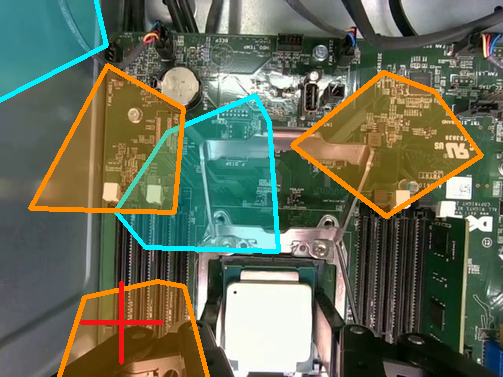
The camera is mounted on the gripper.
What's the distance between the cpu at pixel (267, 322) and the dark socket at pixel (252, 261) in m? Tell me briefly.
Approximately 0.030 metres.
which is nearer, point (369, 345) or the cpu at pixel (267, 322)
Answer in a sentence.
Point (369, 345) is closest.
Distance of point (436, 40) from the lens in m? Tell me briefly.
0.151 metres or so.
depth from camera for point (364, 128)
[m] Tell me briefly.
0.161 metres, roughly.
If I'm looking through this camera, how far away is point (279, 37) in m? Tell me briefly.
About 0.156 metres from the camera.
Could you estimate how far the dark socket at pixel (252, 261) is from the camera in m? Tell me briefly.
0.157 metres or so.
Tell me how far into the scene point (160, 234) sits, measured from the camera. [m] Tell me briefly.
0.160 metres.
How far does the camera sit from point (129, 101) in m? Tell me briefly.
Looks like 0.162 metres.
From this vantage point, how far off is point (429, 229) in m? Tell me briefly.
Looks like 0.153 metres.
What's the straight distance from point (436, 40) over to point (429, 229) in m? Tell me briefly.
Just about 0.093 metres.
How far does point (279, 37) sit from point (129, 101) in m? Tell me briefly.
roughly 0.084 metres
